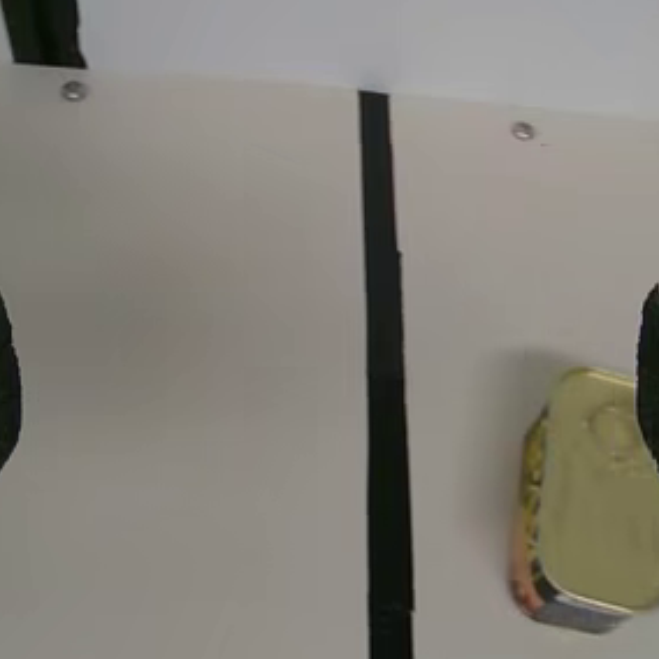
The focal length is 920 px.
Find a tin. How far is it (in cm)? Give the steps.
Position in the image: (599, 497)
Endpoints: (592, 372), (592, 632)
Size in pixels = 632 − 372 = 260 px
Actual size ≈ 10.6 cm
Depth = focal length × actual size ÷ size in pixels = 920 × 10.6 ÷ 260 = 37.5 cm
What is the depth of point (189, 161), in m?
0.488
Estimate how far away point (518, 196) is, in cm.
51.3
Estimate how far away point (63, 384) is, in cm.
40.5
